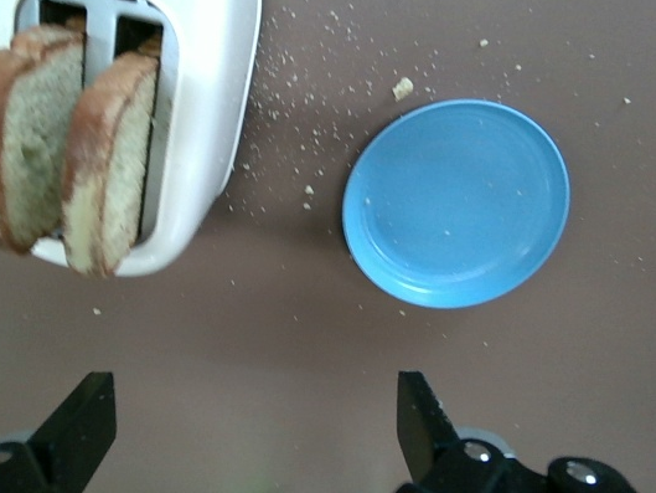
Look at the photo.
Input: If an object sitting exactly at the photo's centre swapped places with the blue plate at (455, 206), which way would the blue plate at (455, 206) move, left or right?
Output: Left
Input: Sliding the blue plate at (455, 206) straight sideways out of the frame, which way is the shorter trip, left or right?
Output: Right
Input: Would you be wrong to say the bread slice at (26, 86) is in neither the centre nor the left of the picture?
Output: Yes
